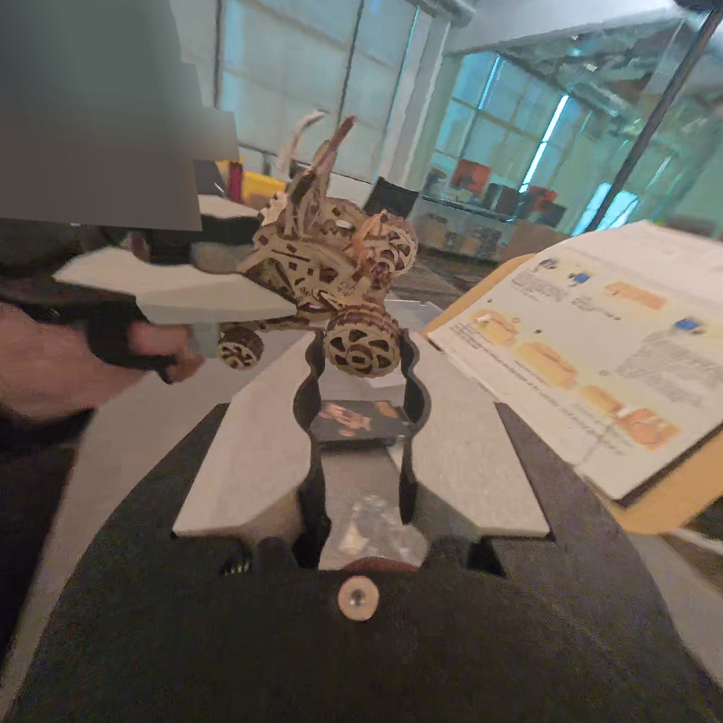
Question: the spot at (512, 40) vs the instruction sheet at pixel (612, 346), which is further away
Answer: spot at (512, 40)

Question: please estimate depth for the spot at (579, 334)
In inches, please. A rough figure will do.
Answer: 16

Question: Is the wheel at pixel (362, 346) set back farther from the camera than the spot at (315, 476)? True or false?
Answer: true

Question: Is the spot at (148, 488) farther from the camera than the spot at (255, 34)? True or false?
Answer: false

